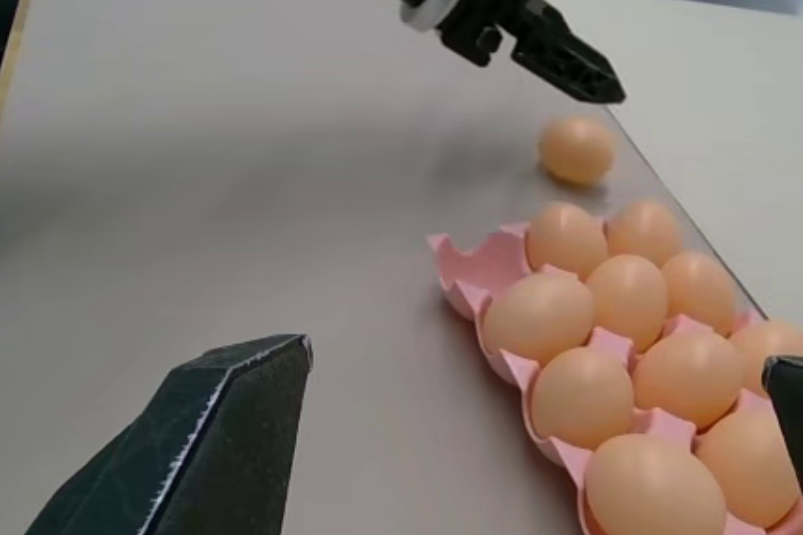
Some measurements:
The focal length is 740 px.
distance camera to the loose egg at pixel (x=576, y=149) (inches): 17.9
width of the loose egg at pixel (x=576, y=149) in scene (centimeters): 5.0
